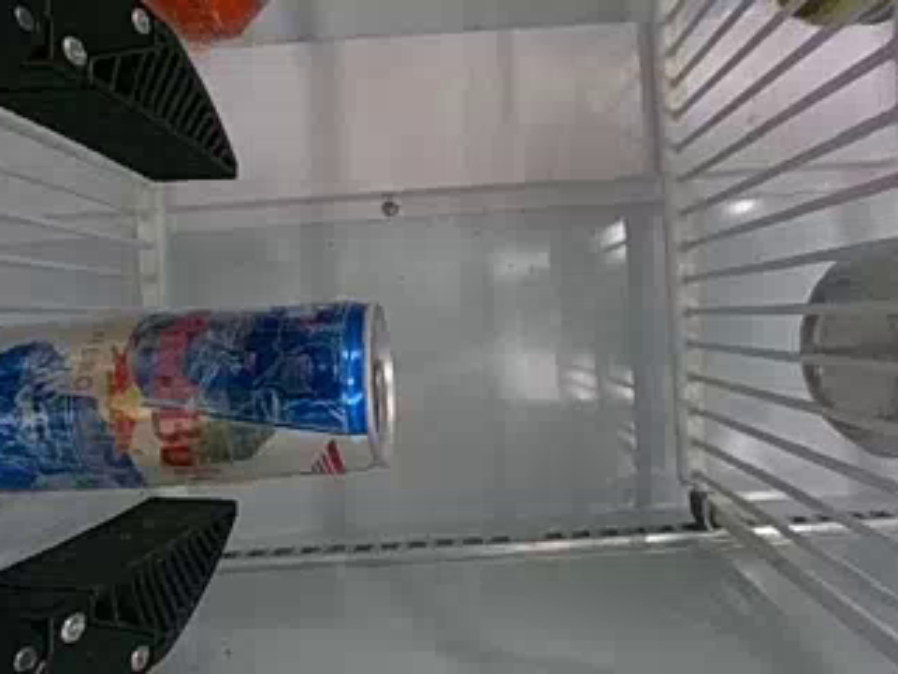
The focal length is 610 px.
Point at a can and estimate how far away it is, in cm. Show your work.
Pixel: (195, 397)
Edge pixels: (162, 316), (172, 484)
Size in pixels = sqrt((172 - 162)^2 + (484 - 316)^2) = 168 px
Real size ≈ 4.8 cm
Distance = focal length * real size / size in pixels = 610 * 4.8 / 168 = 17.4 cm
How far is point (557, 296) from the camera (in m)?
0.332
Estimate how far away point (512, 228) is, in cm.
33.0
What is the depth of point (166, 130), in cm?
14.8
